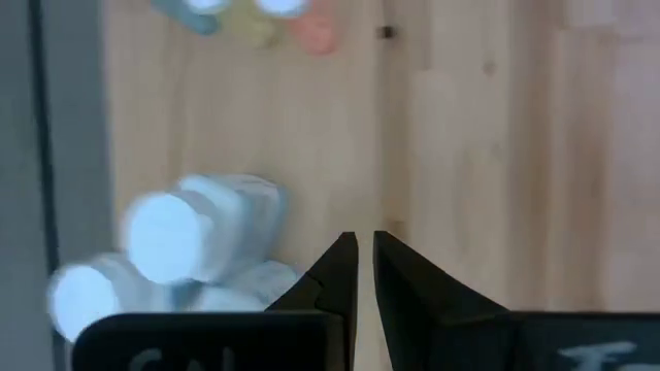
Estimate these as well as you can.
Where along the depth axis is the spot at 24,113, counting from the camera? About 1.44 m.
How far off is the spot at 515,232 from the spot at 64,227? About 1.73 m.
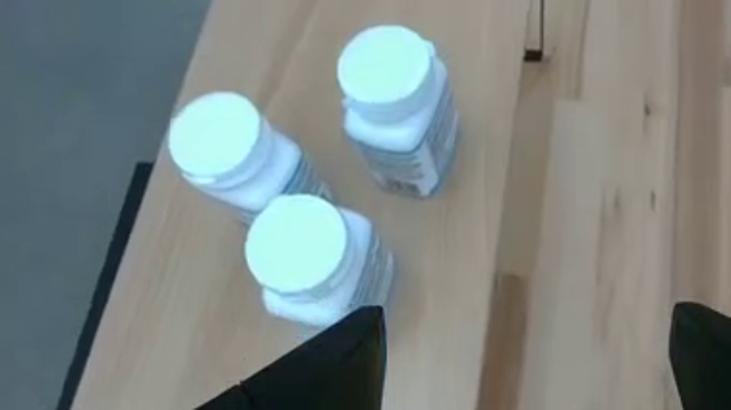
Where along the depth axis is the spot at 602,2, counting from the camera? About 0.52 m.
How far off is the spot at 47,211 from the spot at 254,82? About 1.33 m.
